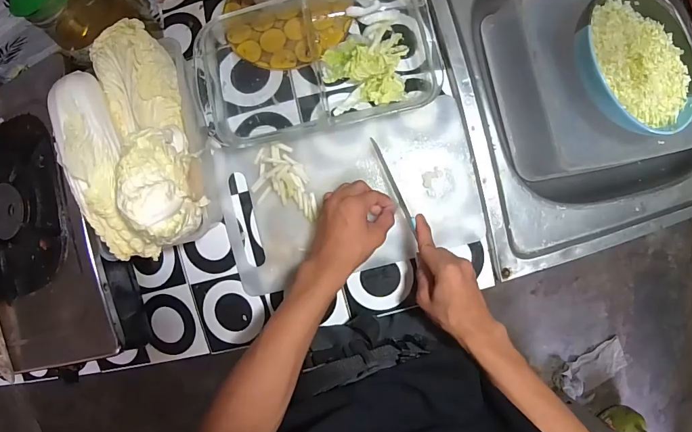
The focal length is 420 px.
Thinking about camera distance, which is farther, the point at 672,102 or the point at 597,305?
the point at 597,305

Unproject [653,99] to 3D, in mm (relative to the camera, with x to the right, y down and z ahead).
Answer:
(399, -161, 424)

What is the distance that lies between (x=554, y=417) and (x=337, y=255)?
0.943 ft

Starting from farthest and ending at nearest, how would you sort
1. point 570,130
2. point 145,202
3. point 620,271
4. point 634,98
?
1. point 620,271
2. point 570,130
3. point 634,98
4. point 145,202

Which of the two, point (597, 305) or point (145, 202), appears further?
point (597, 305)

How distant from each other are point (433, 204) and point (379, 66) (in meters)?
0.189

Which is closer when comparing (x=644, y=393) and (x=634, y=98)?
(x=634, y=98)

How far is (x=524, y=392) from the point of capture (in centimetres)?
37.0

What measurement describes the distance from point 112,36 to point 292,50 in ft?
0.765

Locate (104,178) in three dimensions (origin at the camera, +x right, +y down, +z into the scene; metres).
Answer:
(-0.241, -0.039, 0.365)

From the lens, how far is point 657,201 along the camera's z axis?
0.524 m

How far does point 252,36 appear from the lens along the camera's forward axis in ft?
1.672

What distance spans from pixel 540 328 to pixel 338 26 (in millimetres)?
1273

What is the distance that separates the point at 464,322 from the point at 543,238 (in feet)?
0.653

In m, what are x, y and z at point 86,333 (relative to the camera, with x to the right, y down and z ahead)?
(-0.312, 0.134, 0.414)

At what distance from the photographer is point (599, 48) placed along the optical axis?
423mm

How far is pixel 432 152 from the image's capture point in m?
0.525

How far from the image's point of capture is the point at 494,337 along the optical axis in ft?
1.353

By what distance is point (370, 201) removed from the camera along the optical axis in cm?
48.3

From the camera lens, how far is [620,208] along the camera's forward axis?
20.86 inches

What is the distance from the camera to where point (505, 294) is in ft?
4.553

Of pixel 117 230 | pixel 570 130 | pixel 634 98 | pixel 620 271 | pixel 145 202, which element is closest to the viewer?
pixel 145 202

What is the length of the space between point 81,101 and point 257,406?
1.152ft
